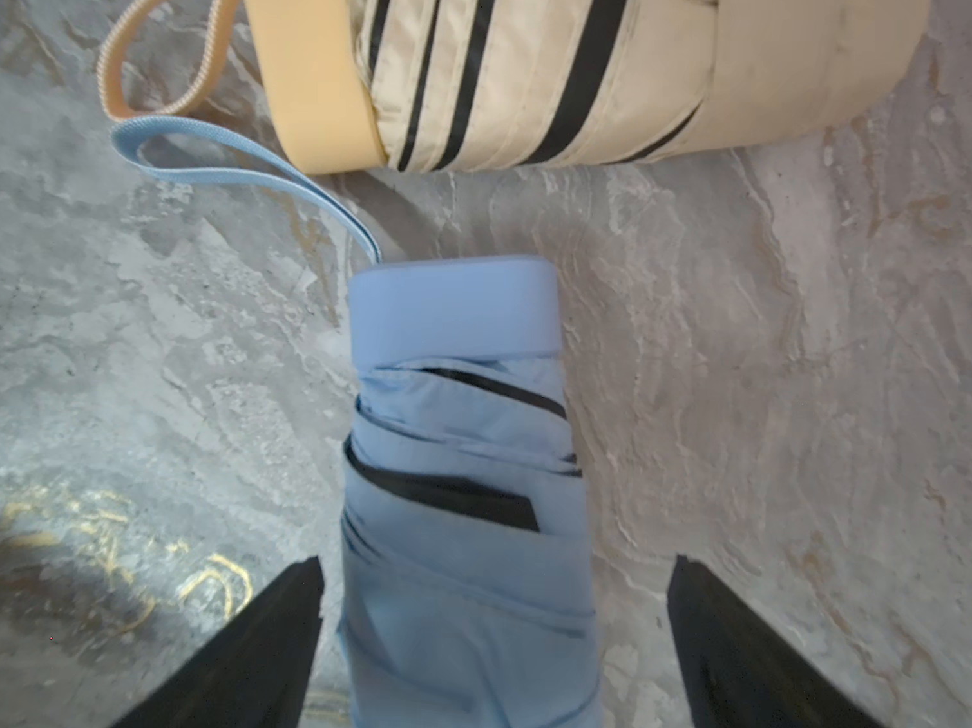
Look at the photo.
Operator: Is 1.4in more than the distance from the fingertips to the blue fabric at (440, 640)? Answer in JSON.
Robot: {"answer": true}
